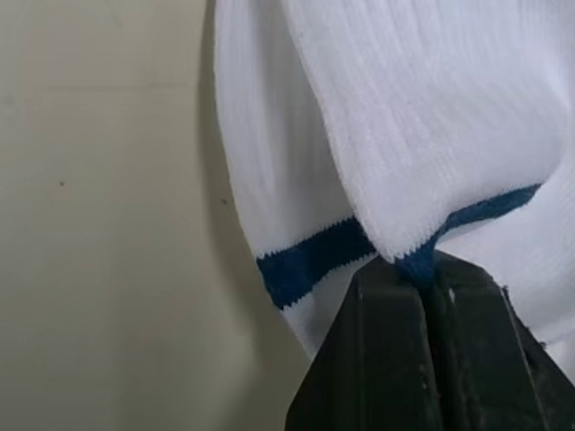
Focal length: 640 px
Between pixel (81,259) and pixel (467,279), the one more in the foreground is pixel (467,279).
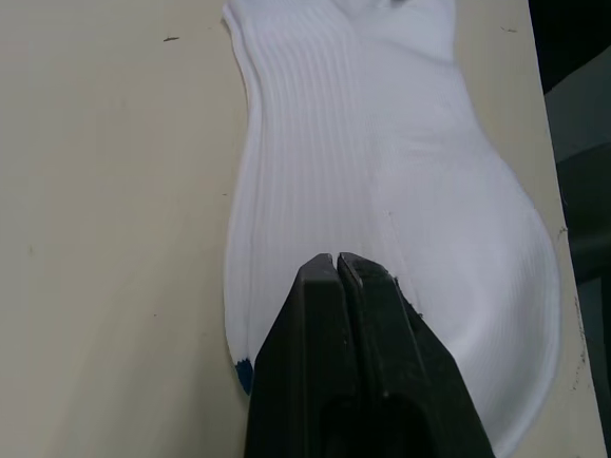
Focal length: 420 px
Between pixel (260,211) and pixel (308,67), the one more in the foreground is pixel (260,211).
